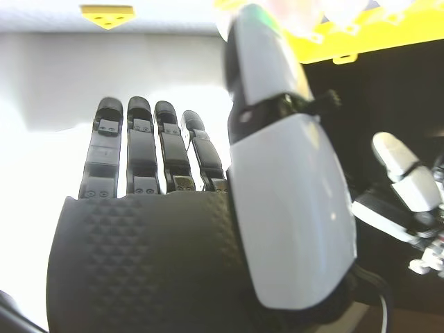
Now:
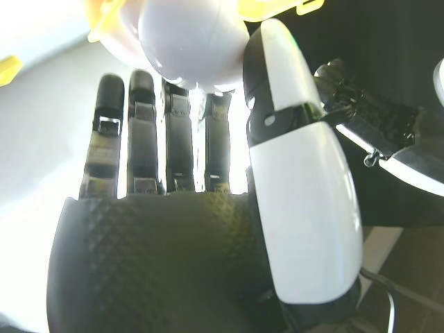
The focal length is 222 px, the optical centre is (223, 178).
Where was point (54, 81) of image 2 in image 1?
[129, 45]
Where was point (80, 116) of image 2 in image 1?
[136, 81]
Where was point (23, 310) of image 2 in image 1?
out of view
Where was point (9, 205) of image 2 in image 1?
[37, 125]
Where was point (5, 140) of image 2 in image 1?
[66, 69]
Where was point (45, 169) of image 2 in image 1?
[86, 109]
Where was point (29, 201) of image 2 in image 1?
[56, 130]
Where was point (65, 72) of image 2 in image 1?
[141, 43]
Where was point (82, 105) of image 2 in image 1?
[142, 73]
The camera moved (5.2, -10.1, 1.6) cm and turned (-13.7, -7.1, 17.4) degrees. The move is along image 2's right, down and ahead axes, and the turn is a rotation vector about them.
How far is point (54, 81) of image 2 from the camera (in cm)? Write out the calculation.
Match in image 1: (129, 45)
Lens distortion: too large to triangulate
Estimated depth ~ 27.5 cm
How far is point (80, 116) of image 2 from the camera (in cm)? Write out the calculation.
Match in image 1: (136, 81)
Lens distortion: too large to triangulate
Estimated depth ~ 29.5 cm
